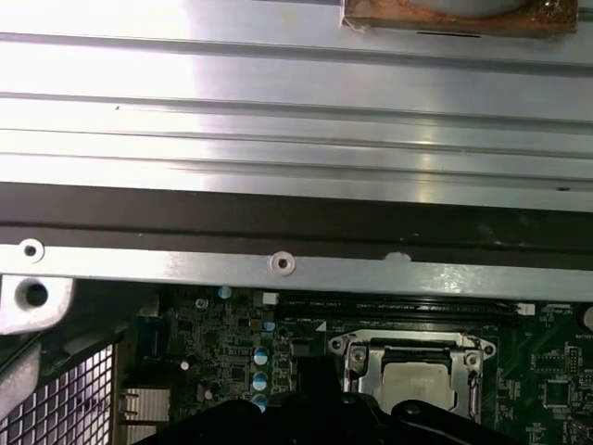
i need the depth for point (171,74)
Answer in a sentence.
Answer: I'd estimate 245 millimetres.
From the viewpoint of this shot, is point (192,186) under 400 millimetres away?
Answer: yes
What's the camera depth reading for point (217,146)? Answer in a sentence.
Answer: That's 252 millimetres.
